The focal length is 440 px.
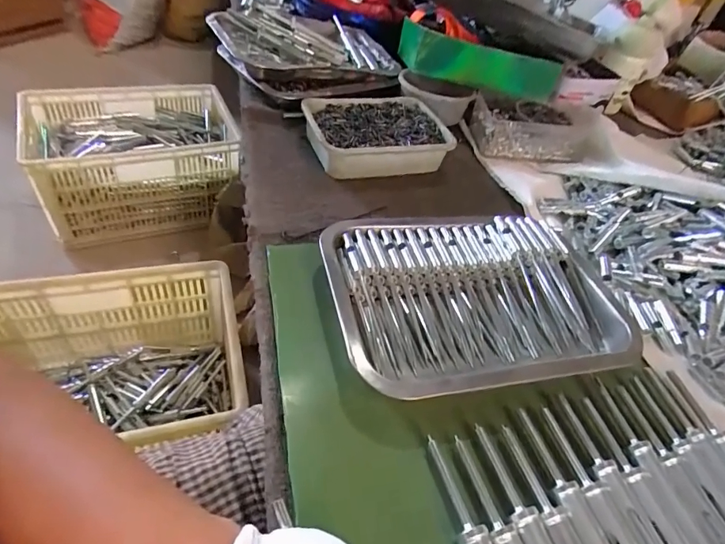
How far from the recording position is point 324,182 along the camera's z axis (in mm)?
535

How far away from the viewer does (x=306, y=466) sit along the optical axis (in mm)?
316

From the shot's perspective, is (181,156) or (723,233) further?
(181,156)

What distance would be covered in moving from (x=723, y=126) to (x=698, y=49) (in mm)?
229

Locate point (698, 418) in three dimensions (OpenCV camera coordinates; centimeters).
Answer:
(27.0, 11.8, 35.6)

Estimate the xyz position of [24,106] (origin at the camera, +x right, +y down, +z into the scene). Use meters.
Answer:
(-0.759, -0.373, 0.994)

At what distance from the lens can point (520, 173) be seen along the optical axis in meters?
0.597

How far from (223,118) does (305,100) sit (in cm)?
69.9

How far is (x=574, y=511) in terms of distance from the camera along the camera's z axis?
288 millimetres

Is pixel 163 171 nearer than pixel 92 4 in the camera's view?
Yes

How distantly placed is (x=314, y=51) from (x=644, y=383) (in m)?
0.619

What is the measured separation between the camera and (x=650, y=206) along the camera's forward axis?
51.8 cm

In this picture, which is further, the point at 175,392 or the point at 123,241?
the point at 123,241

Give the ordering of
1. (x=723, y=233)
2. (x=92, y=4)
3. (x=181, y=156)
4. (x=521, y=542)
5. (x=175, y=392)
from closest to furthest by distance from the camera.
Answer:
(x=521, y=542) → (x=723, y=233) → (x=175, y=392) → (x=181, y=156) → (x=92, y=4)

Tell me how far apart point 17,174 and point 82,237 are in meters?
0.558

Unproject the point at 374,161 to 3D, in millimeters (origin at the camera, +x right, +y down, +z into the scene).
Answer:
(14, -130, 520)

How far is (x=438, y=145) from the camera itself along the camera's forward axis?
1.767 feet

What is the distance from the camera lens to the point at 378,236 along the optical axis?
416mm

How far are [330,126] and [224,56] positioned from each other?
22.9cm

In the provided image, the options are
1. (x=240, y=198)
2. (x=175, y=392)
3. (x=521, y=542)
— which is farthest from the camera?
(x=240, y=198)

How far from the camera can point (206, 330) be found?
2.973 ft

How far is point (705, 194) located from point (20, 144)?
1178 millimetres

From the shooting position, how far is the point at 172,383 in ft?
2.793
